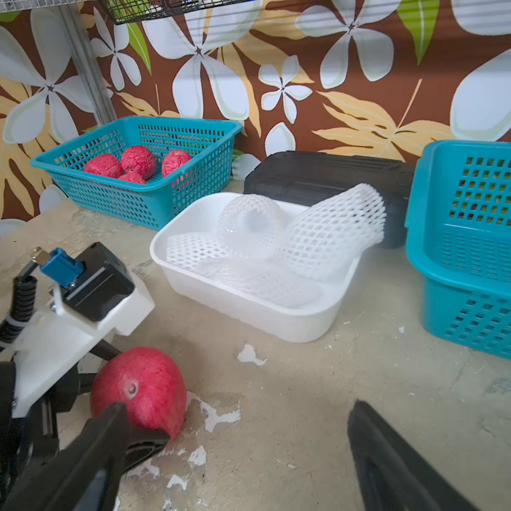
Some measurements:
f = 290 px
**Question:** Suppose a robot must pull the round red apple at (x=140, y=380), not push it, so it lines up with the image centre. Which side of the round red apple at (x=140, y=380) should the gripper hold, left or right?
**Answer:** right

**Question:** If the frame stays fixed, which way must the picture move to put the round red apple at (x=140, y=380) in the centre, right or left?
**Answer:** right

